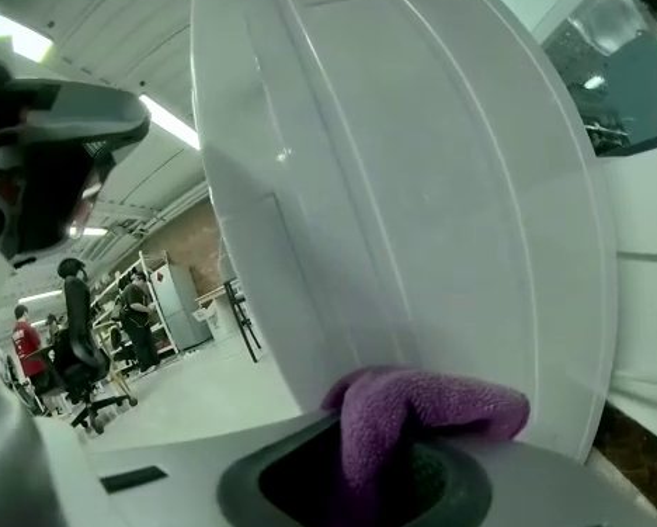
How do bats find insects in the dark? Many bats make high-pitched calls and listen for the echoes that bounce off insects.
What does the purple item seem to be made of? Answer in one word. Fabric
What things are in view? A purple cloth, a large pale curved panel, an office chair, shelves, a pale cabinet, ceiling lights and people in the background are in view.
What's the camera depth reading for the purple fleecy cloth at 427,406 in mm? About 66 millimeters.
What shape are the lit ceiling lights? Long, narrow rectangles
